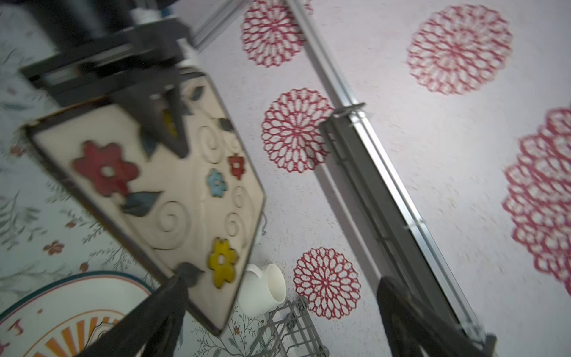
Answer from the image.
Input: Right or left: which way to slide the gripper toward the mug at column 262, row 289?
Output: Left.
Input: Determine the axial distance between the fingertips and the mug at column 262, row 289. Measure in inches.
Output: 8.7 in.
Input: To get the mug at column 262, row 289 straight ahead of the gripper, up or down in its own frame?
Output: Down.
